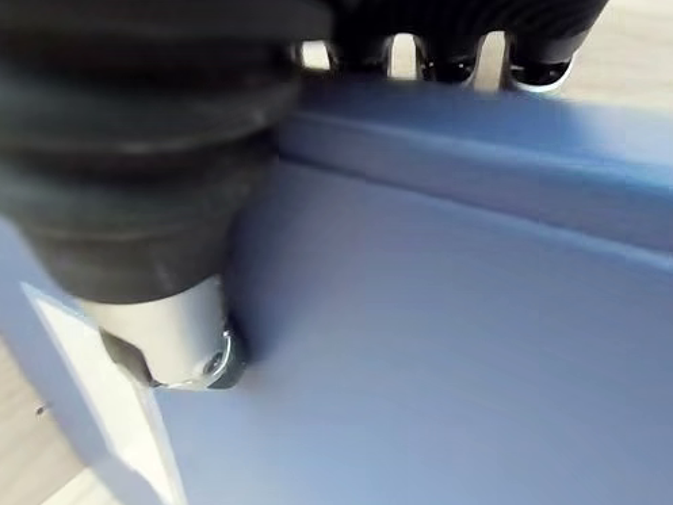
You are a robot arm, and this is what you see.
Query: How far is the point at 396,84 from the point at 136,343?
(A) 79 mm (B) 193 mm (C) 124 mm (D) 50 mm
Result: A
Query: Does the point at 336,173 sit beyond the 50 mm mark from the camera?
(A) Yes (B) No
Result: A
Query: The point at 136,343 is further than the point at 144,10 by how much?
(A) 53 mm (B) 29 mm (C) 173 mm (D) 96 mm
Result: A
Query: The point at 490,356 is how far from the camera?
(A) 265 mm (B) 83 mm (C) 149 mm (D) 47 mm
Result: B
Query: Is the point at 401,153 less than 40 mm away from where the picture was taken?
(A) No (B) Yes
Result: A
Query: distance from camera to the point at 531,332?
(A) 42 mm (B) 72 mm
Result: B
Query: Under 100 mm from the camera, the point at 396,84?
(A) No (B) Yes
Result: B
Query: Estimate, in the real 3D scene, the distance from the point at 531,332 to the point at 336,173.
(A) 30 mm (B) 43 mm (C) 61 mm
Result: B
